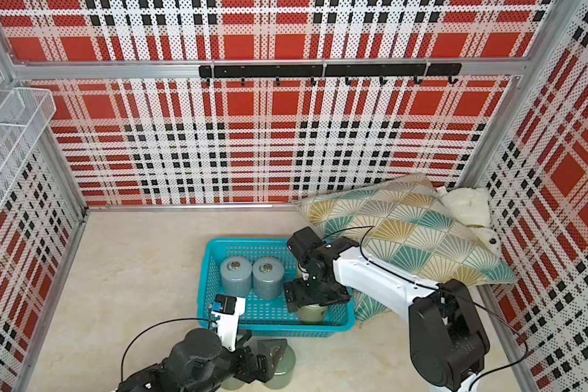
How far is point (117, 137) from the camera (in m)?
1.090
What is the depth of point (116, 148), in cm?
112.3
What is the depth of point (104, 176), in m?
1.201
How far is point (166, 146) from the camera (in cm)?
112.4
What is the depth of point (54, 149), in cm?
109.1
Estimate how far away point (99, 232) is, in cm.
118.9
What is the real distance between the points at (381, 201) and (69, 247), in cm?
91.9
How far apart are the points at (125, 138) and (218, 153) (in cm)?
25.9
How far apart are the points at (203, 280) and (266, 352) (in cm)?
34.4
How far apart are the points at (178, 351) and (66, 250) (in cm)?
80.1
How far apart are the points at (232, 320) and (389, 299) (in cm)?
25.6
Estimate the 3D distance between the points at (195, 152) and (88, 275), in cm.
45.8
